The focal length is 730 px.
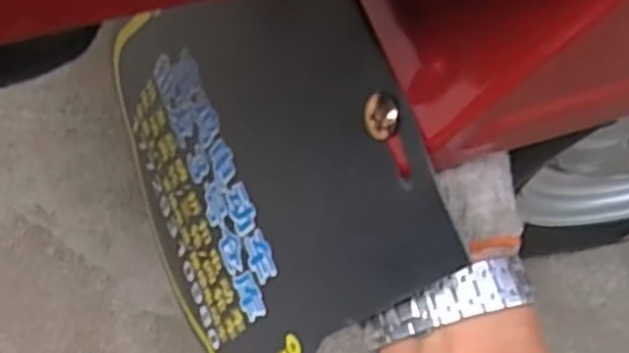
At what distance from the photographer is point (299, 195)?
0.954 feet

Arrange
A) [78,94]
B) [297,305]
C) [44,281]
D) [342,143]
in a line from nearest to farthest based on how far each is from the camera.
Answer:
[342,143] < [297,305] < [44,281] < [78,94]

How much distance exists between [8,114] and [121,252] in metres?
0.18

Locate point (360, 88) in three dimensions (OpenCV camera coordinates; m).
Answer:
(0.015, -0.030, 0.253)

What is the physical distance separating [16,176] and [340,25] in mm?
503

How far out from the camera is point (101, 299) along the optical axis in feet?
2.06

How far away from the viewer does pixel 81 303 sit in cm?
62.5

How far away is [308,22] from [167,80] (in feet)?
0.38

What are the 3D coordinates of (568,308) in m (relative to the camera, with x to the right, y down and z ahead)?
(0.219, 0.117, 0.663)

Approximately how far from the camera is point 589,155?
51.8cm

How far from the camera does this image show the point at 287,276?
30.6cm

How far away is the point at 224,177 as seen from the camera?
12.96 inches

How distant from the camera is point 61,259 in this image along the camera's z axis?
2.092 feet

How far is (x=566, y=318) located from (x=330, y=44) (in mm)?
484

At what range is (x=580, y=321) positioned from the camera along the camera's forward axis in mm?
665

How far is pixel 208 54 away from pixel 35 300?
1.302ft

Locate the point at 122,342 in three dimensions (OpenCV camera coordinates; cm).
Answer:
(-16.9, 14.6, 61.4)

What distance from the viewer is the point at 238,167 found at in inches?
12.65

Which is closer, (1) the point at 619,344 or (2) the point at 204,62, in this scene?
(2) the point at 204,62

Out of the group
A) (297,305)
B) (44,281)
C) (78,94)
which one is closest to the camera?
(297,305)

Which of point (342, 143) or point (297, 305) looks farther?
point (297, 305)

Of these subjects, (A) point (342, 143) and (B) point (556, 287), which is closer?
(A) point (342, 143)
